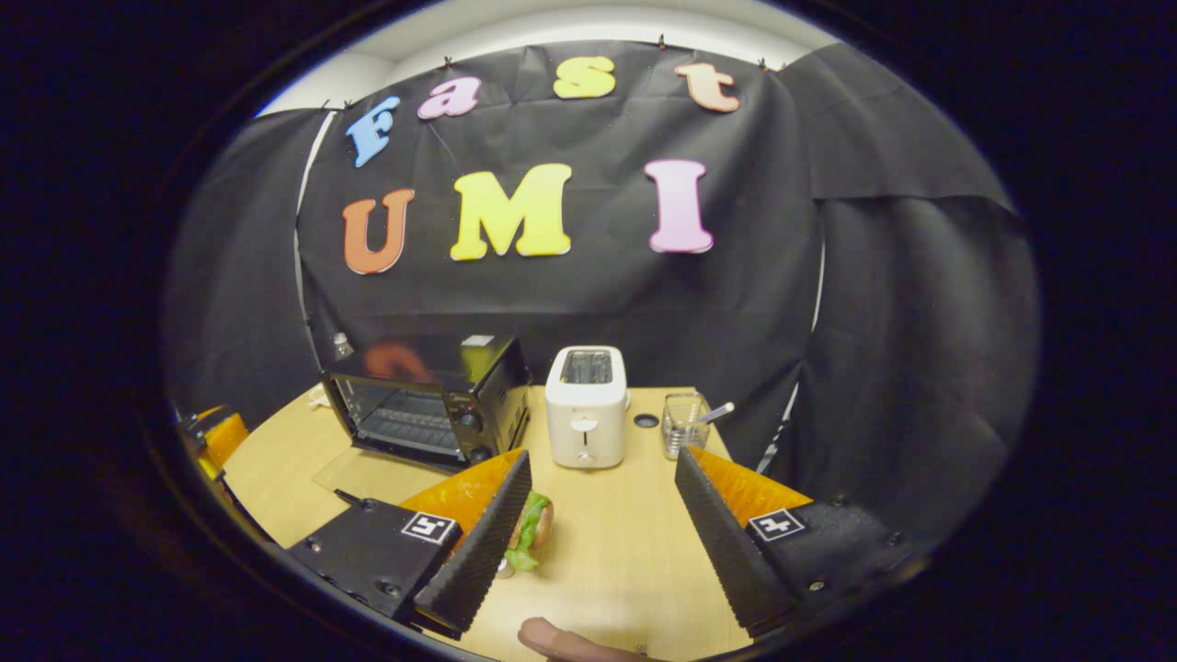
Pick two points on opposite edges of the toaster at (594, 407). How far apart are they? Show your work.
Real size: about 12.7 cm
Edges: (546, 407), (626, 407)
Apparent size = 626 - 546 = 80 px
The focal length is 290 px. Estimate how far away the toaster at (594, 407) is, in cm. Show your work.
Distance = focal length * real size / apparent size = 290 * 12.7 / 80 = 46.0 cm
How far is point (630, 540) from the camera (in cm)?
32.5
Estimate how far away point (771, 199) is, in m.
0.671
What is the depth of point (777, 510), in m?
0.067
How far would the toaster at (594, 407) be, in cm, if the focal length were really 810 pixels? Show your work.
Distance = focal length * real size / apparent size = 810 * 12.7 / 80 = 128.6 cm
